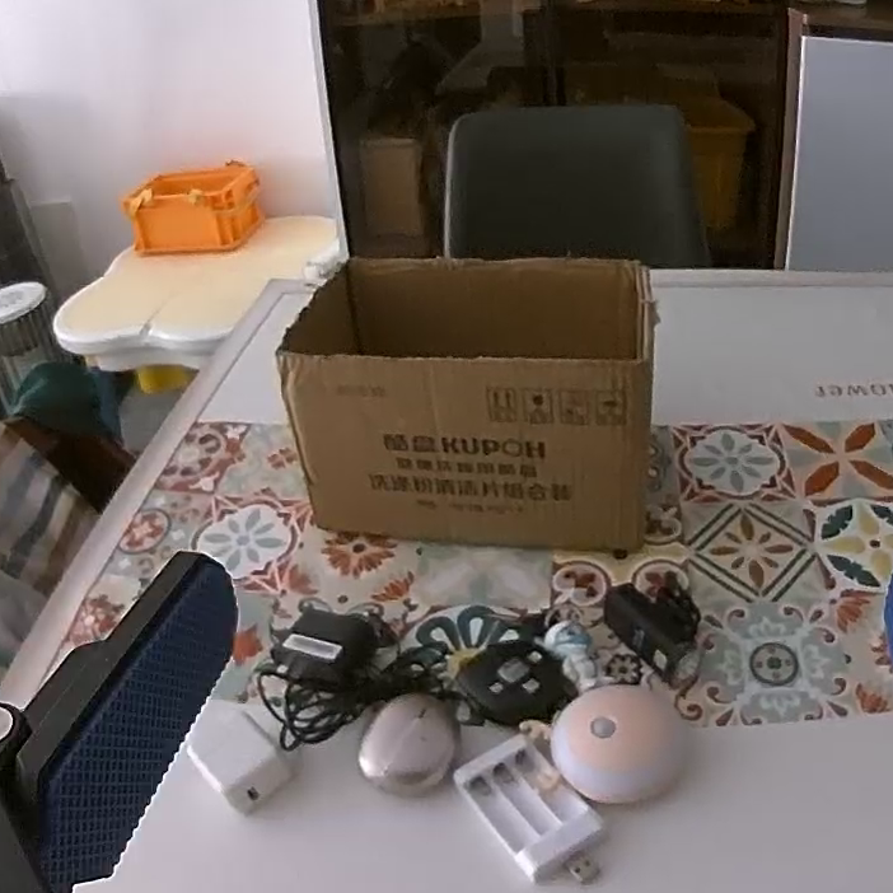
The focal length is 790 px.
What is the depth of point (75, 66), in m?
1.665
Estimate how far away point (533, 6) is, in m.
1.337
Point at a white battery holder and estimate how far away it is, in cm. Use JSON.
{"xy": [551, 833], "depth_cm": 32.9}
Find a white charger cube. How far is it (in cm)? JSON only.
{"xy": [241, 763], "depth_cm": 34.3}
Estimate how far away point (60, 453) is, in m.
0.605
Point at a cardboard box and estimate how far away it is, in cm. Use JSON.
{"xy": [459, 402], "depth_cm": 46.3}
